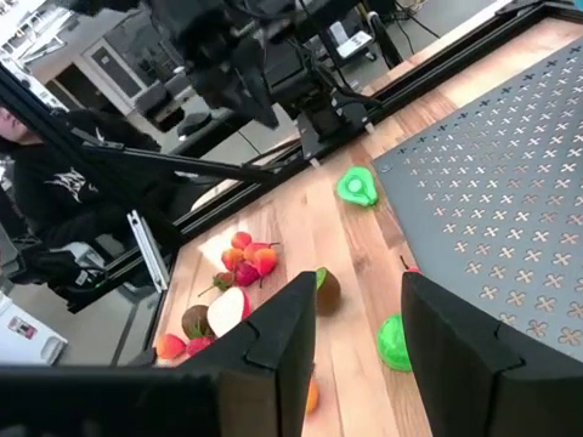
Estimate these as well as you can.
[request] In this picture, how far from the camera is the spot at pixel column 368, row 61?
[A] 77 inches [B] 127 inches
[reply] B
[request] The spot at pixel column 412, row 330 — depth?
[A] 4 inches [B] 2 inches
[reply] A
[request] quick q: the spot at pixel column 366, row 109 under 39 inches from the cam?
[A] No [B] Yes
[reply] B
